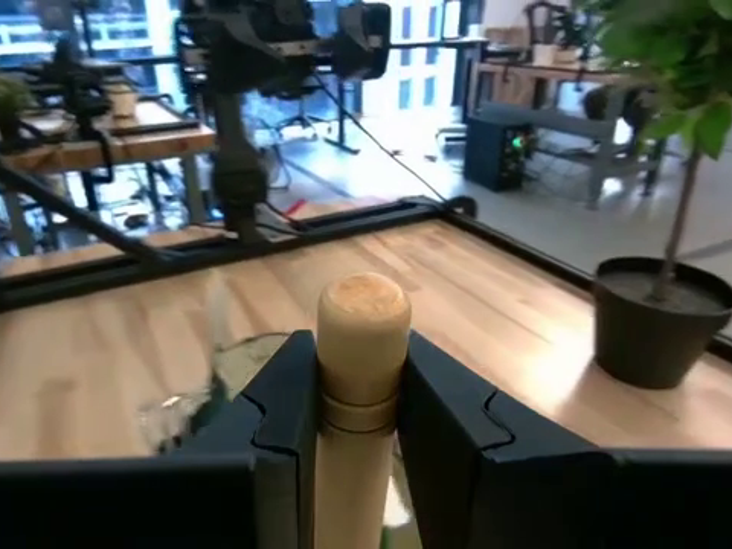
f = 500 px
distance from the spot at <356, 493> to the spot at <569, 441> in cm? Reply in plain English. -> About 5.2 centimetres, straight-line.
How much further from the camera does the spot at <380, 256> appear to be than the spot at <569, 441> in cm? Reply in plain English. -> Just about 72.0 centimetres.
Any idea how far the spot at <8, 264> is from the spot at <621, 327> in cm? Reply in plain English. -> Roughly 84.3 centimetres.
Identify whichever of the spot at <177, 121> and the spot at <313, 133> lies farther from the camera. Reply in plain English. -> The spot at <313, 133> is further away.
what depth is the spot at <8, 264> at
I need it in cm. Reply in plain English. -> Somewhere near 72.8 centimetres.
is the camera less than 20 centimetres away from the spot at <621, 327>
True or false? -> False.
Where along the depth axis is the spot at <356, 493>, counting from the camera in cm? Reply in plain English. -> The camera is 10.2 centimetres from the spot at <356, 493>.
